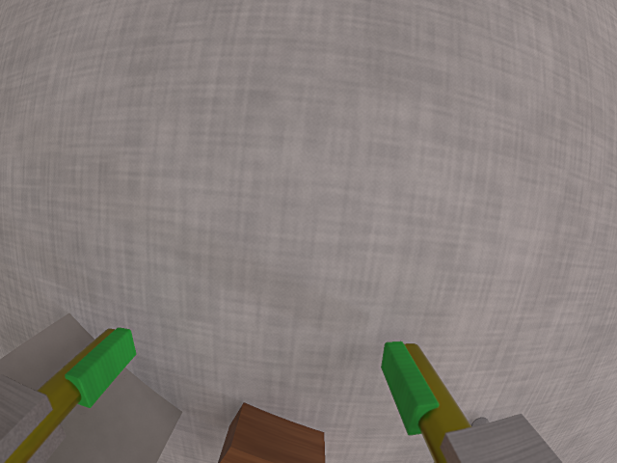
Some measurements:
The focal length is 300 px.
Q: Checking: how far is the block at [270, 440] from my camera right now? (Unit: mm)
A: 108 mm
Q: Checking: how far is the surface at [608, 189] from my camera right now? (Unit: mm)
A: 102 mm
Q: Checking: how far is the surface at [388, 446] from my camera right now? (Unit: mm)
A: 129 mm
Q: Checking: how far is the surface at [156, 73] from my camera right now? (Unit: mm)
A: 98 mm
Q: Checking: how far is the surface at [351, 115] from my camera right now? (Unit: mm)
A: 101 mm
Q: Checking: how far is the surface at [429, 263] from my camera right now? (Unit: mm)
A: 110 mm
